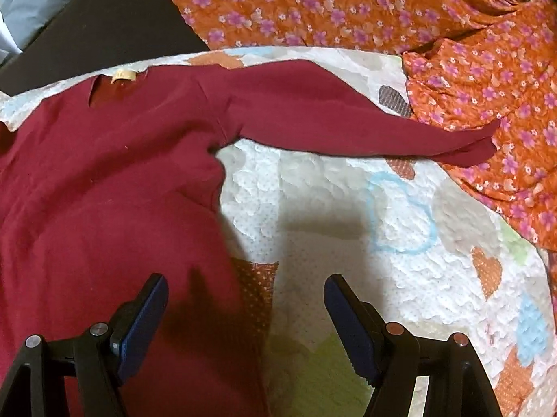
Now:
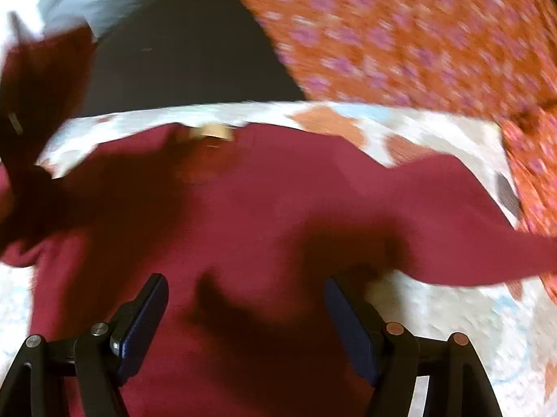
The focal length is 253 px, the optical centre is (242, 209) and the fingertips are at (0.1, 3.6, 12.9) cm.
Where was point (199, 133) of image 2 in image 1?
[113, 78]
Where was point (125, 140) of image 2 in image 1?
[63, 93]
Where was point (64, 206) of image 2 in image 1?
[15, 147]
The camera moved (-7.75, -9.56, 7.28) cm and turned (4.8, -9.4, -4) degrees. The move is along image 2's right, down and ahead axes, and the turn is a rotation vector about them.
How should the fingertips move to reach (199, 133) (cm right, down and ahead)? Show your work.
Same point in image 1: (113, 78)
Lens distortion: too large to triangulate
Depth by eye ~ 28.9 cm
Right of the camera ~ -5.2 cm
Down from the camera ~ -9.1 cm
Offset = (right, down, depth) - fingertips = (-5.2, -9.1, 28.9) - (0.1, 3.6, 12.9) = (-5.3, -12.7, 16.0) cm
Is that point where the fingertips would close? no
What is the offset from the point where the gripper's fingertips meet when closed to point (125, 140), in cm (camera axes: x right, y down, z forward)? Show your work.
Same point in image 1: (63, 93)
Lens distortion: too large to triangulate
Depth by eye ~ 29.9 cm
Right of the camera ~ -15.4 cm
Down from the camera ~ -9.1 cm
Offset = (right, down, depth) - fingertips = (-15.4, -9.1, 29.9) - (0.1, 3.6, 12.9) = (-15.5, -12.7, 17.0) cm
Is that point where the fingertips would close? no
